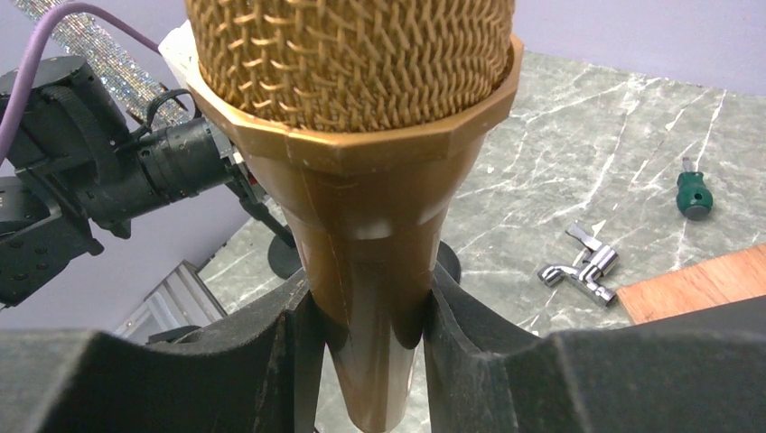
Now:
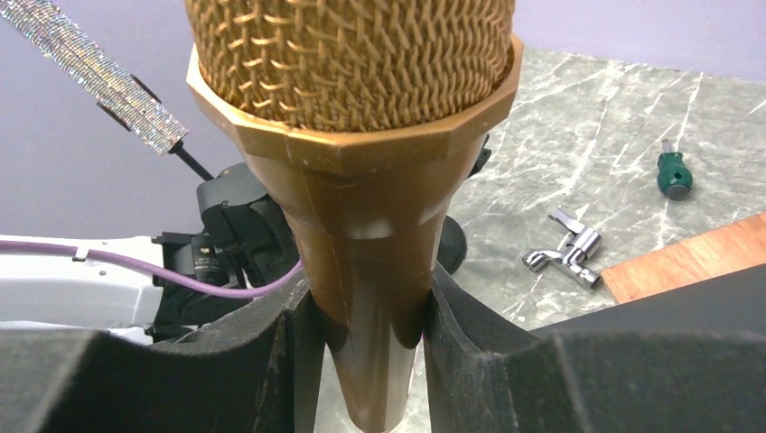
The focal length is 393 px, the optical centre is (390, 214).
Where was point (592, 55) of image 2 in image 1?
[613, 67]
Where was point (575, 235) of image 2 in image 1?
[592, 252]
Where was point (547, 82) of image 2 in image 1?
[567, 93]
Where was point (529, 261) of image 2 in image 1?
[545, 275]
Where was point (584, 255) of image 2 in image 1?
[600, 273]
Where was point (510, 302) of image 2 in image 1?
[525, 316]
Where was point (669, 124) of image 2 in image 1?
[690, 141]
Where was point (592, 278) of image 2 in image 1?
[607, 296]
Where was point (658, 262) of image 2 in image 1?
[675, 283]
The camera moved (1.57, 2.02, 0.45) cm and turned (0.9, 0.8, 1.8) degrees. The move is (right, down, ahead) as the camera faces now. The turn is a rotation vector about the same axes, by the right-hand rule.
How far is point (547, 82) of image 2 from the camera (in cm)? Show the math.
Match in image 1: (567, 93)
Lens distortion: small
Corrected for the turn = (567, 93) rotated by (-0.9, -0.8, -1.8) degrees = (556, 95)
Parallax in y = 95 - 82 = 13 px
Pixels from centre = 95 - 214 = -119 px
Depth = (focal length · move down - pixels from centre · move ahead) / parallax = (393 · 2.02 - (-119) · 0.45) / 13 = (793.86 - (-53.55)) / 13 = 847.41 / 13 = 65.2 cm
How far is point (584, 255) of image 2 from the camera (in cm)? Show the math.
Match in image 1: (600, 273)
Lens distortion: small
Corrected for the turn = (600, 273) rotated by (-0.9, -0.8, -1.8) degrees = (595, 272)
Parallax in y = 272 - 255 = 17 px
Pixels from centre = 272 - 214 = 58 px
Depth = (focal length · move down - pixels from centre · move ahead) / parallax = (393 · 2.02 - 58 · 0.45) / 17 = (793.86 - 26.1) / 17 = 767.76 / 17 = 45.2 cm
